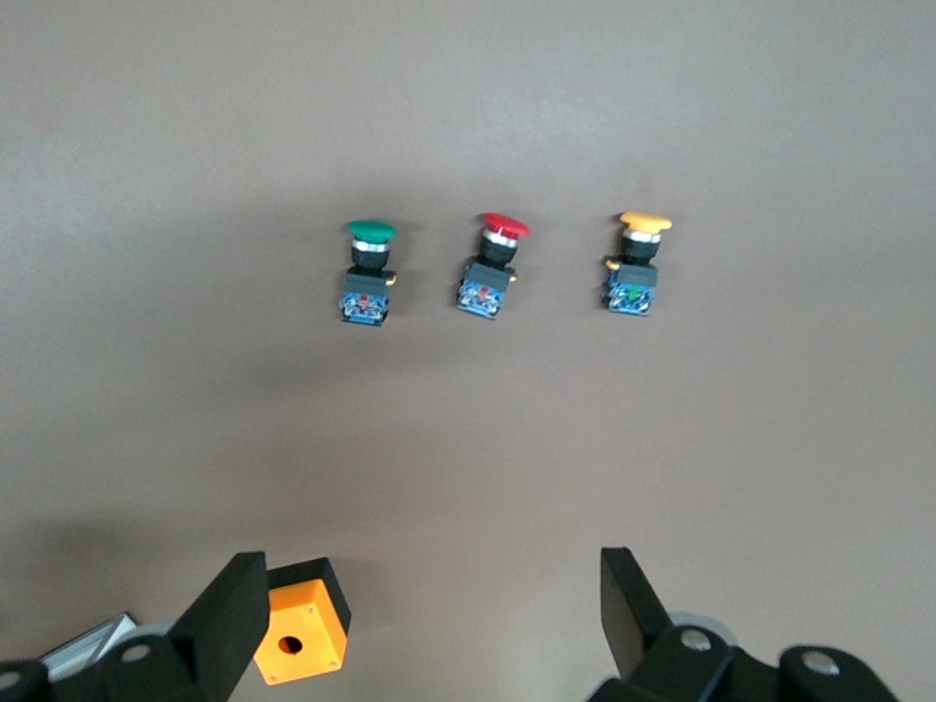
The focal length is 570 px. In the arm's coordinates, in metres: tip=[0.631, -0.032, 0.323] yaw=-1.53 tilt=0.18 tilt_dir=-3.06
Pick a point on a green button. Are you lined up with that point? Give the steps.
Green button: at (369, 268)
Going straight down, the gripper lands at: (450, 310)
Gap right in the picture ≈ -0.061 m
Gap up in the picture ≈ 0.041 m
Picture right, in the arm's axes = (cos(yaw), sin(yaw)) = (cos(-1.53), sin(-1.53)) = (0.041, -0.999)
Picture up, in the arm's axes = (-sin(yaw), cos(yaw)) = (0.999, 0.041)
Move = gap right × picture right + gap up × picture up = -0.061 × (0.041, -0.999) + 0.041 × (0.999, 0.041) = (0.038, 0.063) m
Goal = tip + move = (0.631, -0.032) + (0.038, 0.063) = (0.669, 0.031) m
Length of the move = √(0.038² + 0.063²) = 0.074 m
Lined up (within 0.02 m)? 0.074 ≥ 0.02, so no
